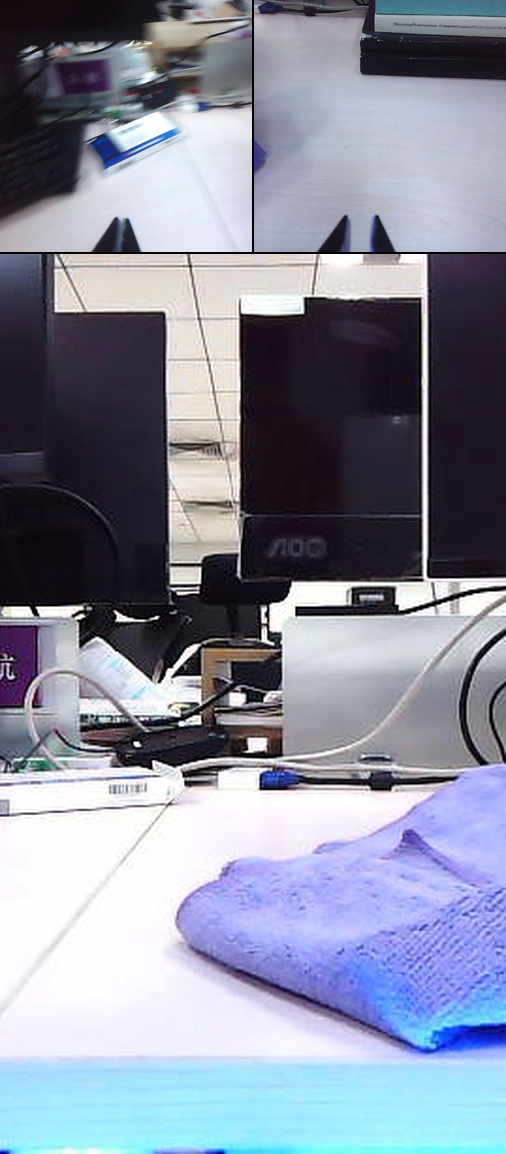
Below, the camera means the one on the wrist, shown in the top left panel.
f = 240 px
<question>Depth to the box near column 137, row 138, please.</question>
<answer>Approximately 19.8 inches.</answer>
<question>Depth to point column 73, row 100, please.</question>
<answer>Approximately 22.3 inches.</answer>
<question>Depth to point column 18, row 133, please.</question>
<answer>Approximately 19.6 inches.</answer>
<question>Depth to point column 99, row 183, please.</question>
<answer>Approximately 17.7 inches.</answer>
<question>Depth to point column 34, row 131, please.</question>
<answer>Approximately 19.4 inches.</answer>
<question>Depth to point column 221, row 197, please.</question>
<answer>Approximately 16.0 inches.</answer>
